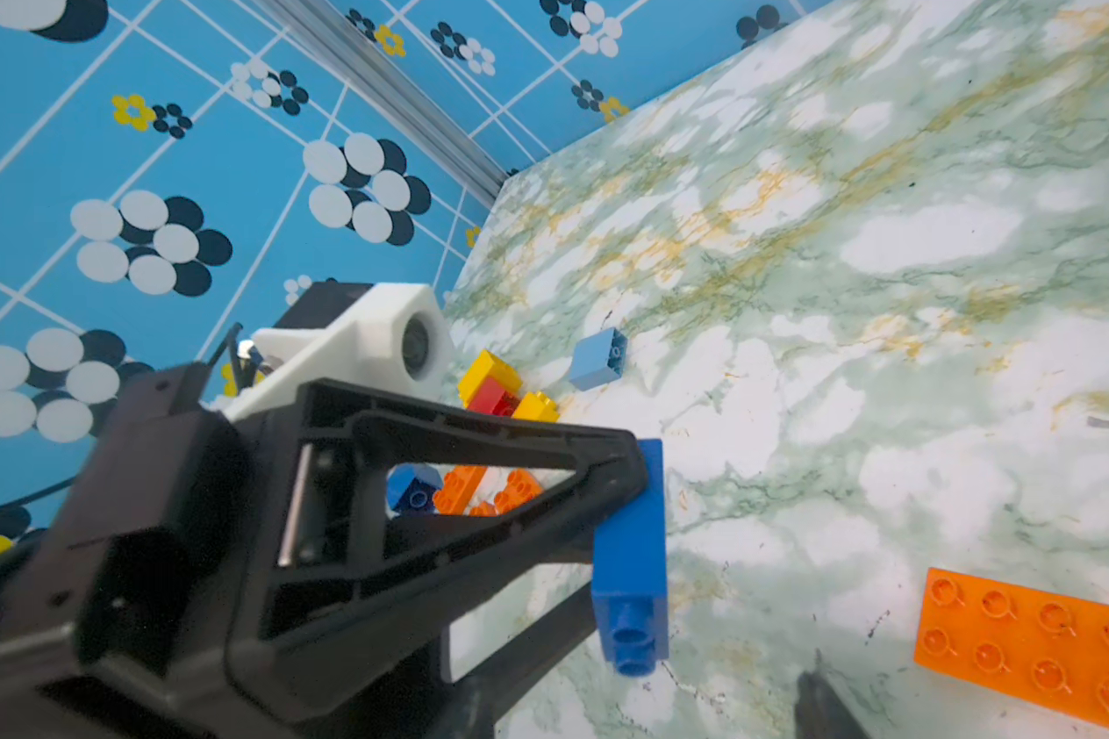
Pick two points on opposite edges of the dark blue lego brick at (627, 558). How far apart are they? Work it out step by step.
Physical size ≈ 1.6 cm
Endpoints: (593, 559), (666, 557)
Apparent size = √((666 − 593)² + (559 − 557)²) = 73 px
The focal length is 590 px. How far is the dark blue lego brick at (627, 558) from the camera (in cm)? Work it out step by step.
Distance = focal length × physical size / apparent size = 590 × 1.6 / 73 = 12.9 cm
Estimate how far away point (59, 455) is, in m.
0.514
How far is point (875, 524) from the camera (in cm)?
24.3
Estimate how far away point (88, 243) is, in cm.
54.0
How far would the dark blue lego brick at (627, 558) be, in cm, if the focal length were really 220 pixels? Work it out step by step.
Distance = focal length × physical size / apparent size = 220 × 1.6 / 73 = 4.8 cm
